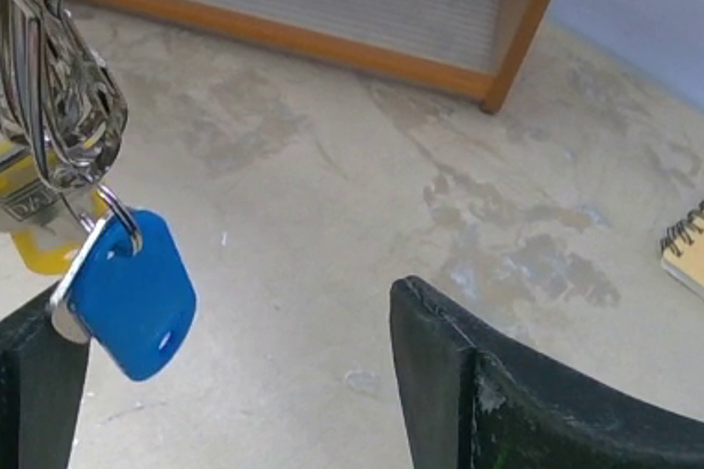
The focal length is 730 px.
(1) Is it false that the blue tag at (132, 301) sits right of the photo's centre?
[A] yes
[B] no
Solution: A
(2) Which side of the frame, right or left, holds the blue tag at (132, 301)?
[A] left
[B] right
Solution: A
